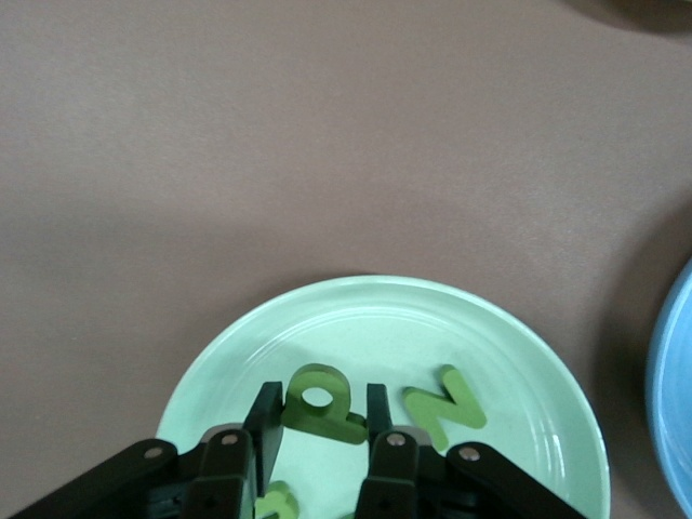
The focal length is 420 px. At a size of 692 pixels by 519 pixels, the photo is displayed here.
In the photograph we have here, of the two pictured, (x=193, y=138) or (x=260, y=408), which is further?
(x=193, y=138)

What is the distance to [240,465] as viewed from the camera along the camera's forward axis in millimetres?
104

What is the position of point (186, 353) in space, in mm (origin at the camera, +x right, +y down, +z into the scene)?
(-80, 43, 204)

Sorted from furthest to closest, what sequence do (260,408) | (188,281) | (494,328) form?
(188,281), (494,328), (260,408)

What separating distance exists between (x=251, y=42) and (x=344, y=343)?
14.5cm

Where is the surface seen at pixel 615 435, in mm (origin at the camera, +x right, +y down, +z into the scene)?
(129, 83, 201)

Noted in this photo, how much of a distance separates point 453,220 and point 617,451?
0.139 metres

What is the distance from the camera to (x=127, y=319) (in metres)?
0.203

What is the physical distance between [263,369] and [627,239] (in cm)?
18.0

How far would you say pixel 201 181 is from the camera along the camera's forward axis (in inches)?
7.76

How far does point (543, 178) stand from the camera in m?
0.193

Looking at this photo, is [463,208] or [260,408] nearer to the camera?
[260,408]

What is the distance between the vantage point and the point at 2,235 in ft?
0.662

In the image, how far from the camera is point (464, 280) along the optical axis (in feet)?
0.648

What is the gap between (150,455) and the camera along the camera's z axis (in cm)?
10.7

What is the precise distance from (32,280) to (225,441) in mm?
154

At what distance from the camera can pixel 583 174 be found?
19.2 centimetres
